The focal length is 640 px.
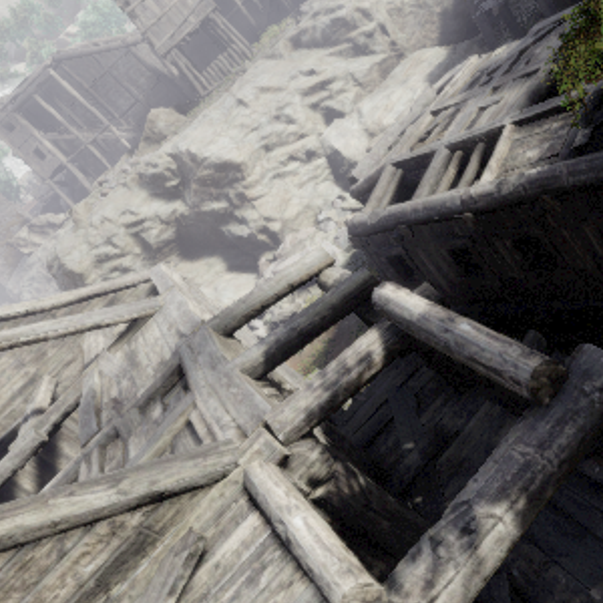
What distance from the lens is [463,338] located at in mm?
5834

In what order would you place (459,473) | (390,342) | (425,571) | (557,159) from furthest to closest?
(557,159) → (459,473) → (390,342) → (425,571)

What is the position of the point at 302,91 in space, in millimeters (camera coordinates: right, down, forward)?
(195, -8804, 27547)

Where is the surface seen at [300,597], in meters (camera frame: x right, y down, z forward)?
(0.01, 2.43, 5.29)

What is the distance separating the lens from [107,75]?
5284cm

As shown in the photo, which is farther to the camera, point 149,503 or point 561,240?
point 561,240

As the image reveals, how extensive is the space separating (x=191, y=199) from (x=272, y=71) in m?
6.67

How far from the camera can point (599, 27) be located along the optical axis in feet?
24.1

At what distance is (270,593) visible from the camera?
5.57 metres

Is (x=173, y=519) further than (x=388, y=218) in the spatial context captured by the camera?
No

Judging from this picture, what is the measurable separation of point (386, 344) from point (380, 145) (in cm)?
1347

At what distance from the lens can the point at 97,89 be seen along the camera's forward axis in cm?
5338

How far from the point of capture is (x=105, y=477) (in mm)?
6590

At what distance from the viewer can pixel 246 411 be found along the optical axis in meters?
7.62

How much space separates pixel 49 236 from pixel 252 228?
3096cm

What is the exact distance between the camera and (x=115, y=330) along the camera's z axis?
64.9 feet

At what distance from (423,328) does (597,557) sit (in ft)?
10.4

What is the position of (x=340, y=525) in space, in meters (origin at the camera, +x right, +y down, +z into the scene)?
(0.46, 2.48, 7.09)

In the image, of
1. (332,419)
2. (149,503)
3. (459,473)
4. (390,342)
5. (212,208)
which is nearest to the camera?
(149,503)

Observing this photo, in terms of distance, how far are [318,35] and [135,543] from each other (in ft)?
87.1

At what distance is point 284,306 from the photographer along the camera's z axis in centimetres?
2352

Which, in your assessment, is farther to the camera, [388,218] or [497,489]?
[388,218]

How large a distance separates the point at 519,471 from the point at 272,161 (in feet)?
76.5
